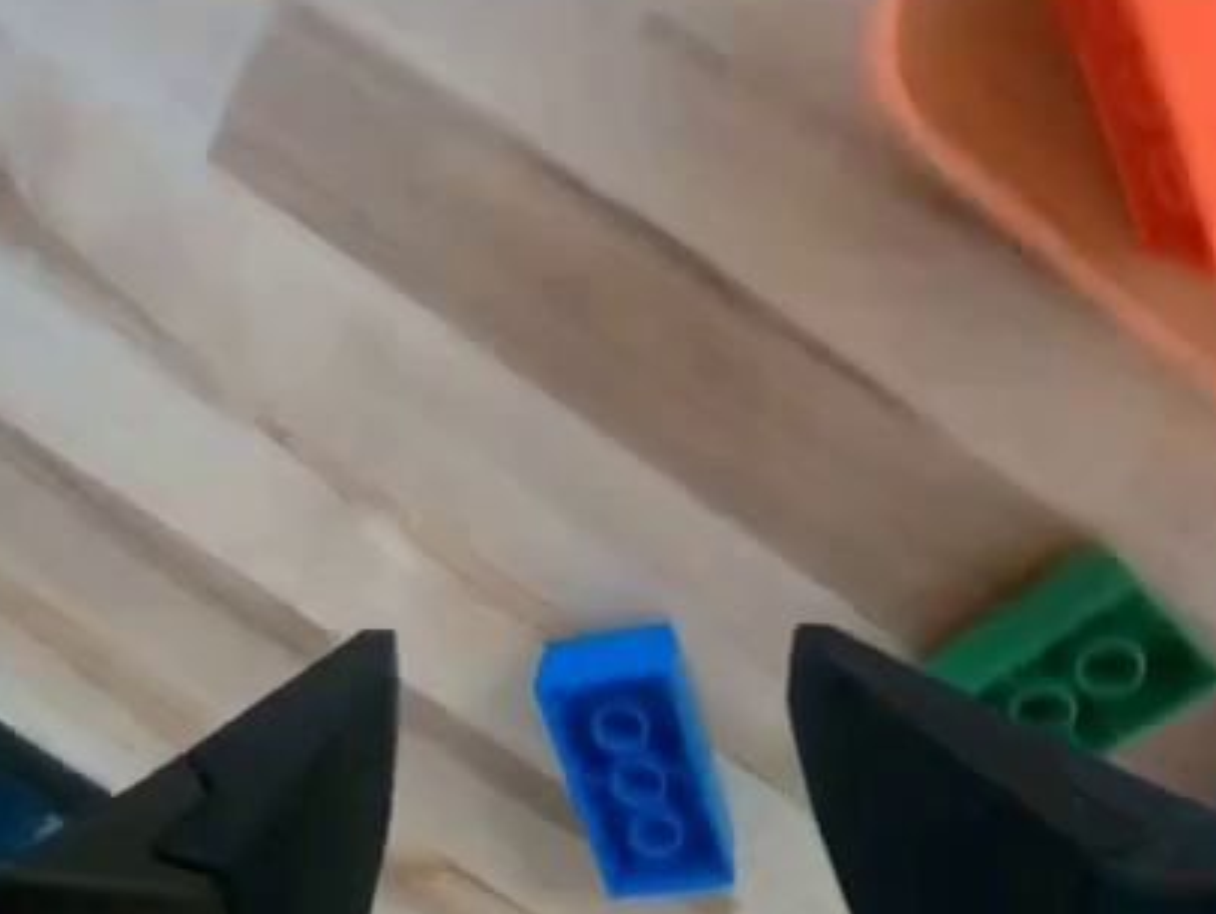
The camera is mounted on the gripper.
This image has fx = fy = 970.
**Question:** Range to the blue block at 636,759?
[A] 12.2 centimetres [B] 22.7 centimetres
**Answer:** [B] 22.7 centimetres

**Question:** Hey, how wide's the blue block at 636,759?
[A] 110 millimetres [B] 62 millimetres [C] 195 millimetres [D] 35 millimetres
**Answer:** [D] 35 millimetres

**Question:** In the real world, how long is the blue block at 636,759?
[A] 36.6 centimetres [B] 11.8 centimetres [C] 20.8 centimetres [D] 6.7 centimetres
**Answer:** [D] 6.7 centimetres

